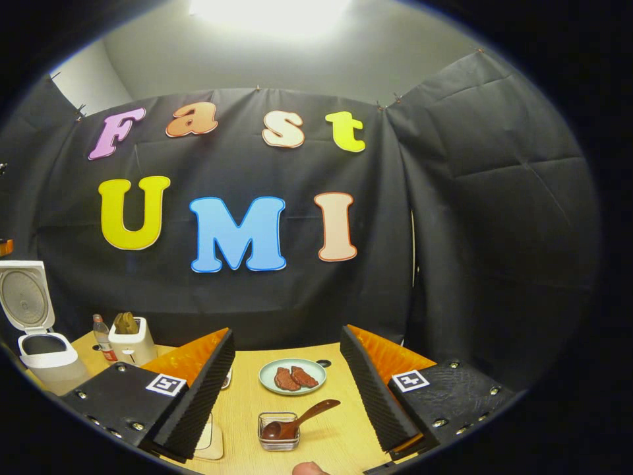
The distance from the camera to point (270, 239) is 80.0 cm.
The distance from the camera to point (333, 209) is 88.1 cm.
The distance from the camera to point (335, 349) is 72.8 cm.
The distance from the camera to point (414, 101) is 75.5 cm.
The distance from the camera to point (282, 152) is 84.8 cm.
